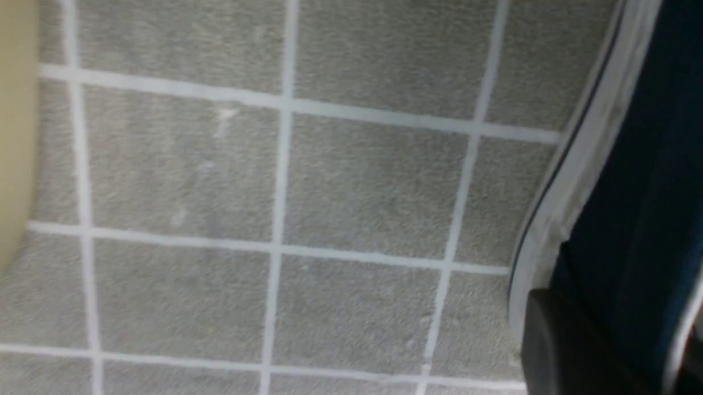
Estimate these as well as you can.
Prompt: please estimate depth for pixel <354, 299>
Response: 15.9 centimetres.

Prompt: please estimate depth for pixel <73, 315>
Response: 15.6 centimetres.

Prompt: please estimate depth for pixel <182, 141>
Response: 13.9 centimetres.

Prompt: please estimate depth for pixel <69, 196>
Response: 14.2 centimetres.

Prompt: please estimate depth for pixel <427, 60>
Response: 13.4 centimetres.

Prompt: please estimate depth for pixel <71, 57>
Response: 12.9 centimetres.

